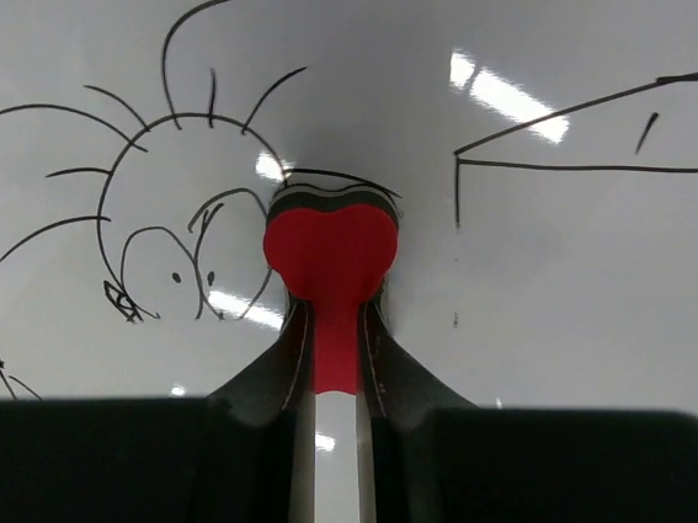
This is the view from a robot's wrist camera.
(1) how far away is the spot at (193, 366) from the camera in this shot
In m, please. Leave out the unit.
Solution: 0.191
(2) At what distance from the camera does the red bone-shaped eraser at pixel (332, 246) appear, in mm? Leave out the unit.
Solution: 135
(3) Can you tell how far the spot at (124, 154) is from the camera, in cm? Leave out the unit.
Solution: 14.3
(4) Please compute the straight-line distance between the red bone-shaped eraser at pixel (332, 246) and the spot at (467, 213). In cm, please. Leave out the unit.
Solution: 4.3
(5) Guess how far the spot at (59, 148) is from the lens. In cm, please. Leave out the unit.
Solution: 14.3
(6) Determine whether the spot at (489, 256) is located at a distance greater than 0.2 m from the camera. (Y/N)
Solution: N
